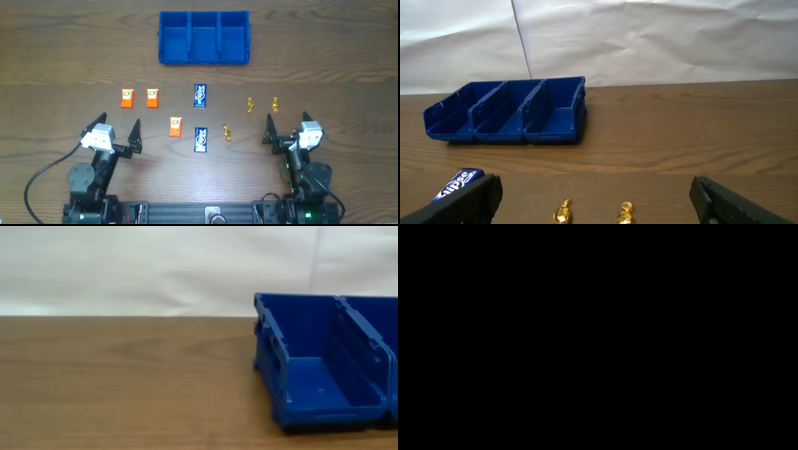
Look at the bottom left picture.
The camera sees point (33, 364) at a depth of 50 centimetres.
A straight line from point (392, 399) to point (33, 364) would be 37 centimetres long.
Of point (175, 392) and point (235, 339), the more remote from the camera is point (235, 339).
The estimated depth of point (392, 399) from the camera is 36 centimetres.
